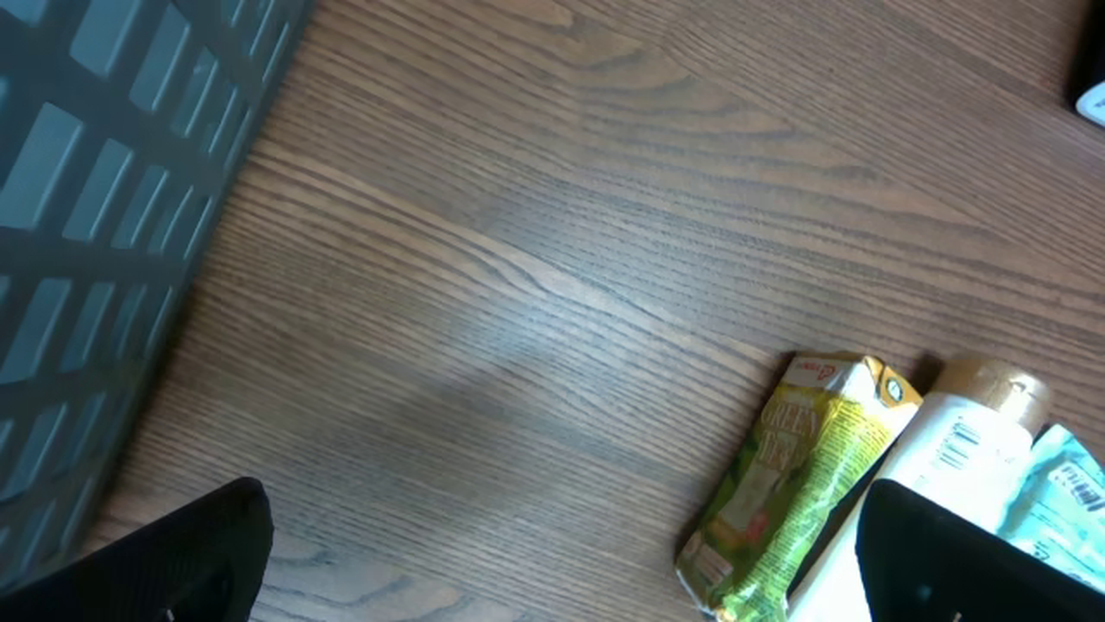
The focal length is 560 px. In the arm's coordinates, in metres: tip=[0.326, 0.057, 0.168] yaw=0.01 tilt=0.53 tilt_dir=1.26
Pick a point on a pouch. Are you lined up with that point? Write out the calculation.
Pouch: at (795, 484)
Where the gripper would land: (485, 398)
Offset right in the image ≈ 0.132 m
Offset up in the image ≈ -0.032 m
Image right, in the arm's axes = (cos(yaw), sin(yaw)) = (cos(0.01), sin(0.01)) = (1.000, 0.010)
Image up, in the arm's axes = (-sin(yaw), cos(yaw)) = (-0.010, 1.000)
Move = offset right · image right + offset up · image up = 0.132 · (1.000, 0.010) + (-0.032) · (-0.010, 1.000) = (0.132, -0.031) m
Target = tip + move = (0.326, 0.057) + (0.132, -0.031) = (0.458, 0.026) m
Length of the move = √(0.132² + (-0.031)²) = 0.136 m
Lined up (within 0.02 m)? 0.136 ≥ 0.02, so no
